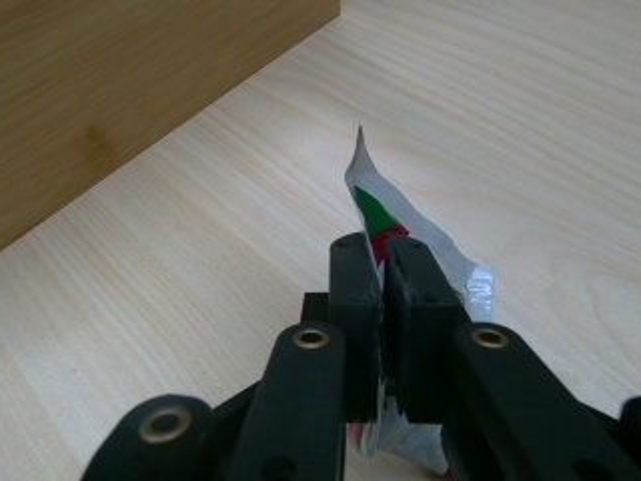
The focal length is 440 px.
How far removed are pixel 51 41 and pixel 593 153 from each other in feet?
0.671

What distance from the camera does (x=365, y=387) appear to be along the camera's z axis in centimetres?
7.8

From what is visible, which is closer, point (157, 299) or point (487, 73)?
point (157, 299)

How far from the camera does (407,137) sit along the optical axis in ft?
0.613

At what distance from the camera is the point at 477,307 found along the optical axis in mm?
136

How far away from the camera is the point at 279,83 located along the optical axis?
21.2 cm

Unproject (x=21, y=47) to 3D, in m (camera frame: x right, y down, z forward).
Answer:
(-0.093, -0.060, 0.138)

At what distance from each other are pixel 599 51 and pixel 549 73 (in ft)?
0.108

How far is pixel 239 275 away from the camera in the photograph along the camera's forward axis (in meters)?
0.157

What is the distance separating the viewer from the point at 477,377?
6.0 cm

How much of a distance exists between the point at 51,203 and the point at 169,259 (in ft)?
0.184

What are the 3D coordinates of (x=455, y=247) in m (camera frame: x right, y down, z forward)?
(0.048, 0.003, 0.154)

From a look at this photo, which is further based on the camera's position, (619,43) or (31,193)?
(619,43)

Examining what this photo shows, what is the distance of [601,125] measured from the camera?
0.598ft

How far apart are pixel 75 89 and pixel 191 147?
4.9 cm

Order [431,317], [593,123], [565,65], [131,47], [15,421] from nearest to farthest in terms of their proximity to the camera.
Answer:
[431,317]
[15,421]
[131,47]
[593,123]
[565,65]

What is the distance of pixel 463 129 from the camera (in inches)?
7.35
